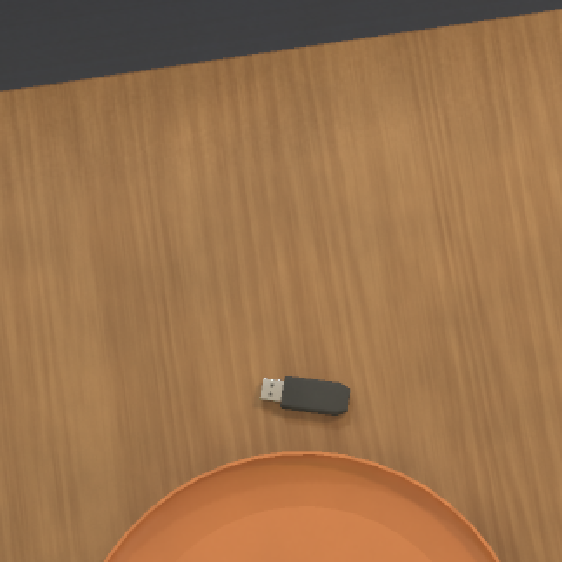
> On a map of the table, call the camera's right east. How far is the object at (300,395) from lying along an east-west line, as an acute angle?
approximately 9 deg
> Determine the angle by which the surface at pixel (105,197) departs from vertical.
approximately 90 deg
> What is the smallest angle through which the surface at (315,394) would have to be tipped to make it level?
approximately 0 deg
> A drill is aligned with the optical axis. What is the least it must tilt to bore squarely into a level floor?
approximately 16 deg
